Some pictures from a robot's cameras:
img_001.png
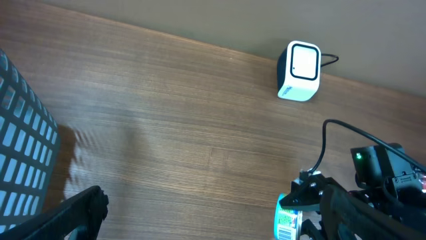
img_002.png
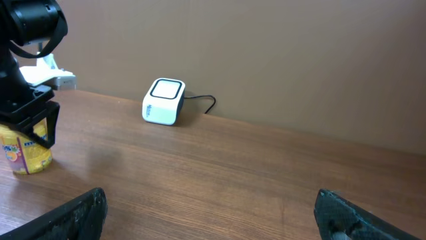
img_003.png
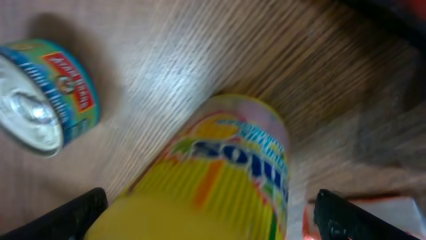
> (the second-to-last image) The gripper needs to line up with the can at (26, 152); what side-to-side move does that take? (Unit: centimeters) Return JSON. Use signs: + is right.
{"right_cm": -28.3}
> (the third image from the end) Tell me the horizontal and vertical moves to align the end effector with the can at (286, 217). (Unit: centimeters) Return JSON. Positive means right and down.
{"right_cm": 10.9, "down_cm": 19.8}
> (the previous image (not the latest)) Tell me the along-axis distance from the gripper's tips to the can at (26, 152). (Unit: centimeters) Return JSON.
{"value_cm": 20.1}
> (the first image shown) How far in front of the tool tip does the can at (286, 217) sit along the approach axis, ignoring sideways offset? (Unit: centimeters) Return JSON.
{"value_cm": 15.4}
